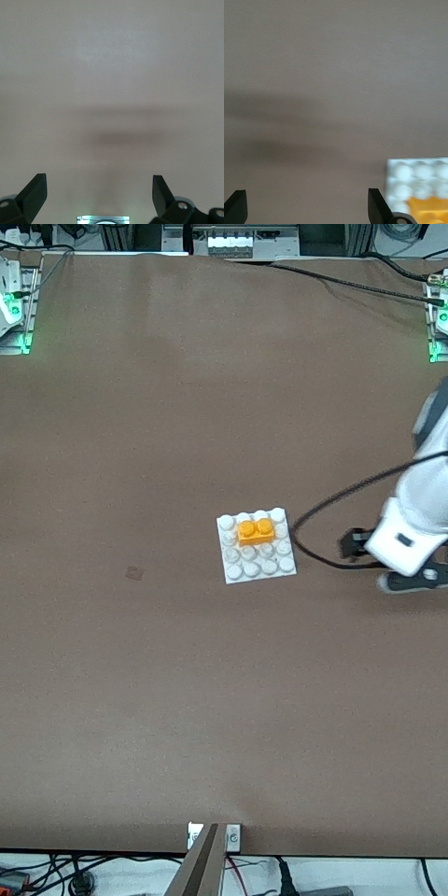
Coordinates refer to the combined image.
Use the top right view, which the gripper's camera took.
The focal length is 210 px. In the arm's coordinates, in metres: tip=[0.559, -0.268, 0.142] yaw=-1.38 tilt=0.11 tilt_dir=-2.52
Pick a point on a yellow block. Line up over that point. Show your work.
Yellow block: pixel (436, 211)
Going straight down, the gripper lands at: (310, 138)
Offset right in the picture ≈ 0.181 m
Offset up in the picture ≈ -0.105 m
Picture right, in the arm's axes = (cos(yaw), sin(yaw)) = (cos(-1.38), sin(-1.38)) = (0.190, -0.982)
Picture up, in the arm's axes = (-sin(yaw), cos(yaw)) = (0.982, 0.190)
Move = offset right × picture right + offset up × picture up = 0.181 × (0.190, -0.982) + (-0.105) × (0.982, 0.190) = (-0.069, -0.198) m
Target = tip + move = (0.559, -0.268) + (-0.069, -0.198) = (0.490, -0.466) m
Length of the move = √((-0.069)² + (-0.198)²) = 0.210 m
Already lined up (within 0.02 m)? 0.210 ≥ 0.02, so no
